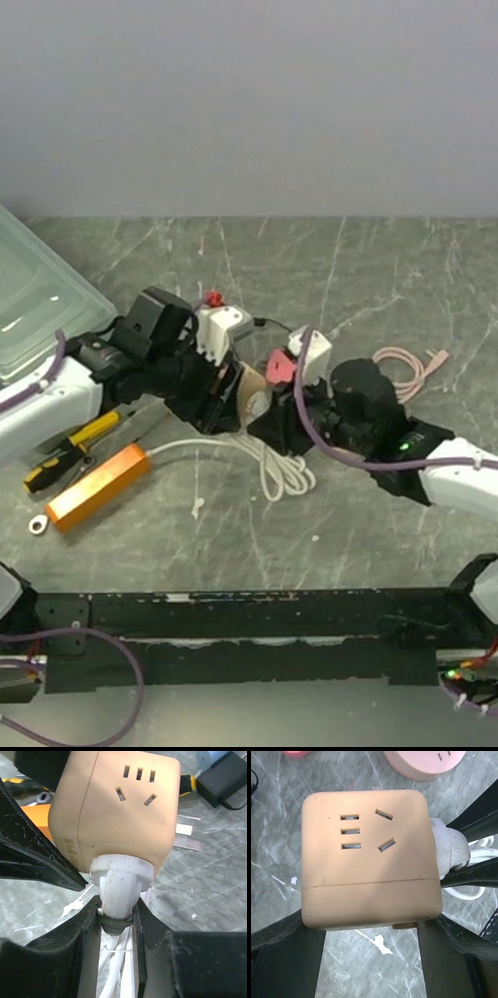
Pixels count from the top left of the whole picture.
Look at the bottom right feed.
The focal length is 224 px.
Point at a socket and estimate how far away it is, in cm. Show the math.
Pixel: (368, 858)
Endpoints: (367, 791), (372, 927)
Apparent size = sqrt((372 - 367)^2 + (927 - 791)^2) = 136 px
Real size ≈ 5.7 cm
Depth = focal length * real size / apparent size = 224 * 5.7 / 136 = 9.4 cm
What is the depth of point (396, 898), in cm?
8.6
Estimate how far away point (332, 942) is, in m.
0.26
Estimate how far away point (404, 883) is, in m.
0.09
